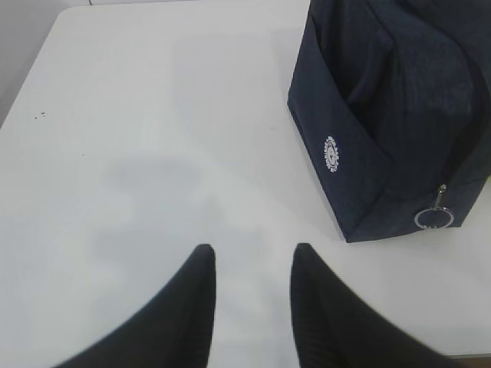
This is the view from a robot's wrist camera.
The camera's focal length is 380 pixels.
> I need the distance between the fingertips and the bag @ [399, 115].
roughly 6.8 inches
